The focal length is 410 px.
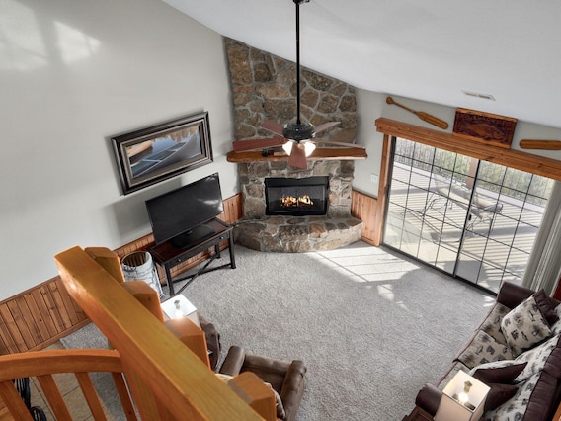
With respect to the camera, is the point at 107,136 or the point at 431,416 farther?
the point at 107,136

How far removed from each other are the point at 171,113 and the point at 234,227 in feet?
6.92

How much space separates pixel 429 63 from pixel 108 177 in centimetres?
362

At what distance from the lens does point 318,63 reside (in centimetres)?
487

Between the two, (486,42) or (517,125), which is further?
(517,125)

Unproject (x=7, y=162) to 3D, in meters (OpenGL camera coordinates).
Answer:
(-2.57, 0.45, -3.93)

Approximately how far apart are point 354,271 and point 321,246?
2.22ft

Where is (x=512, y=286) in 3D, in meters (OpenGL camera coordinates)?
(2.65, -0.86, -4.61)

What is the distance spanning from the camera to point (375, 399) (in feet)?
13.6

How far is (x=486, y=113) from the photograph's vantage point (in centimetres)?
449

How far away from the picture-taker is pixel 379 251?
6367 millimetres

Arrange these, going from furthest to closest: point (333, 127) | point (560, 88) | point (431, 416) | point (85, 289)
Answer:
1. point (333, 127)
2. point (431, 416)
3. point (560, 88)
4. point (85, 289)

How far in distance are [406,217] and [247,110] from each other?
12.4 feet

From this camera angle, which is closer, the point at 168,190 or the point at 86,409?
the point at 86,409

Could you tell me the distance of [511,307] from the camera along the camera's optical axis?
15.0 ft

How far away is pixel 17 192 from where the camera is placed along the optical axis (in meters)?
4.09

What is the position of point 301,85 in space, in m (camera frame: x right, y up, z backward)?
(0.30, 1.73, -5.67)

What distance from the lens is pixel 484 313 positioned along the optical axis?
511cm

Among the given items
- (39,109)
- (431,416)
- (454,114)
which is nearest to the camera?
(431,416)

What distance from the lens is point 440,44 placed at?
2.50m

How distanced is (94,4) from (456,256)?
560cm

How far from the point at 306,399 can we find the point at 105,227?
9.89ft

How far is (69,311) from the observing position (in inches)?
195
